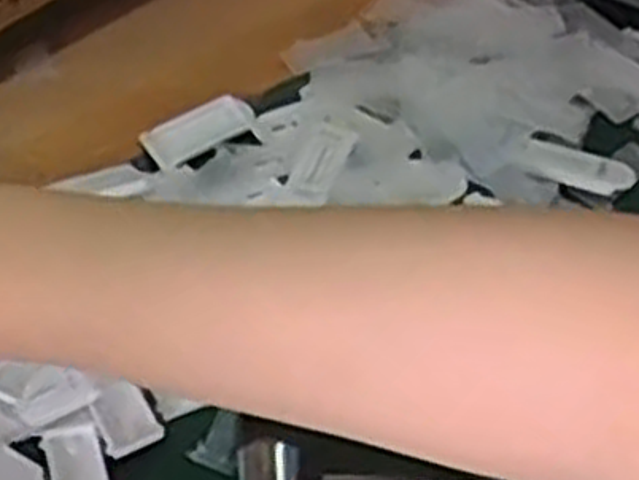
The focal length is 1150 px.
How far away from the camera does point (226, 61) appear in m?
0.575

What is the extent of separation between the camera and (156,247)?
308 millimetres

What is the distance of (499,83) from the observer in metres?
0.556

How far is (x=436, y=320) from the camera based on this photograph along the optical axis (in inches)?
11.93

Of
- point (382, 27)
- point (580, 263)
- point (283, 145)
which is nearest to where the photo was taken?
point (580, 263)

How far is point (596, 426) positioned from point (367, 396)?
58mm

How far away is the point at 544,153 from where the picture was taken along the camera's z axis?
0.540 meters

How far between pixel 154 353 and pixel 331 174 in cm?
22.2

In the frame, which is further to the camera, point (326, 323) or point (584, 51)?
point (584, 51)

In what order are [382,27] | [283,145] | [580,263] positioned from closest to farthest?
[580,263]
[283,145]
[382,27]

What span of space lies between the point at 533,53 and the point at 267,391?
0.307 metres

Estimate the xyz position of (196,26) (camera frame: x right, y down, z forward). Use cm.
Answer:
(-6.4, -11.1, 59.4)

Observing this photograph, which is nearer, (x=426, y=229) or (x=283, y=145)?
(x=426, y=229)

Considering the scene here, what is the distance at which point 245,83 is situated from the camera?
0.563 metres

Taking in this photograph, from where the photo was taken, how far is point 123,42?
0.578 metres

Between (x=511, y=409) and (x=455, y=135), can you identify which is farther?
(x=455, y=135)

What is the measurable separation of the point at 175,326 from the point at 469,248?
79 mm

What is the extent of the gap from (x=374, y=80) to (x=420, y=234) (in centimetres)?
26.4

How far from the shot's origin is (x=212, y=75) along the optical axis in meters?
0.566

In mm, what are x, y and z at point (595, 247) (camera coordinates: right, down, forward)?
(70, 2, 308)

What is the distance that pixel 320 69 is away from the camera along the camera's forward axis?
22.25 inches

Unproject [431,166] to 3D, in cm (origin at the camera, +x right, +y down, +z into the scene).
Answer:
(5.0, -3.3, 53.2)

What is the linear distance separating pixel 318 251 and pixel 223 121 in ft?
0.791
